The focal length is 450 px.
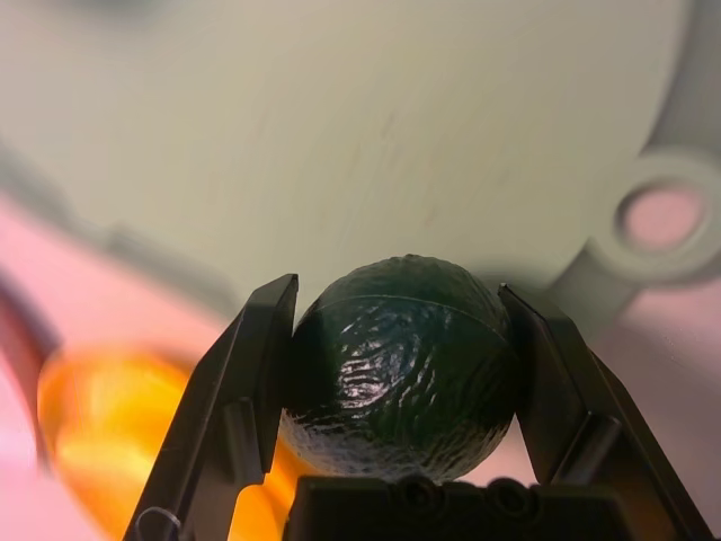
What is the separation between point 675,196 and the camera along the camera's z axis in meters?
0.10

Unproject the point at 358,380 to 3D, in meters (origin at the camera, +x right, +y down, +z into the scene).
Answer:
(0.000, 0.022, 0.090)

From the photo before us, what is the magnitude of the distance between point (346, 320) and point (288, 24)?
0.312 feet

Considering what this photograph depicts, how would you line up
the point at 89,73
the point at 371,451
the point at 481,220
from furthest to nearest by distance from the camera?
1. the point at 89,73
2. the point at 481,220
3. the point at 371,451

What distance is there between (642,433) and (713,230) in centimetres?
6.1

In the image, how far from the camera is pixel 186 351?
8.69 inches

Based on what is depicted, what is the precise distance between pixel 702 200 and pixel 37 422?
0.34 metres

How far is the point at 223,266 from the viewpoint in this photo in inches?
7.20

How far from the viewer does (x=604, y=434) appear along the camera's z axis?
7.6 cm

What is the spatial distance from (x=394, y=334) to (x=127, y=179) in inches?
6.08

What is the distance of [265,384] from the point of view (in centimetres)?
8.2

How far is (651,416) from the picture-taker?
132 mm

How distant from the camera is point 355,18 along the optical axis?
0.12 meters

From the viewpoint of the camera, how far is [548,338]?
9.2 cm

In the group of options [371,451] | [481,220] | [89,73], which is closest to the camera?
[371,451]

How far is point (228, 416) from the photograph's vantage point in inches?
3.00

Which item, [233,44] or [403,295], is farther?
[233,44]

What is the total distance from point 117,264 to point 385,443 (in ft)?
0.60

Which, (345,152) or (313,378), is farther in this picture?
(345,152)

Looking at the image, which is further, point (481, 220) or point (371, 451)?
point (481, 220)

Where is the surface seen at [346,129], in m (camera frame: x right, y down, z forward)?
(-0.004, -0.045, 0.138)

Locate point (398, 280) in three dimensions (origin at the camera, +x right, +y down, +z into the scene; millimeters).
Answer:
(8, 2, 98)
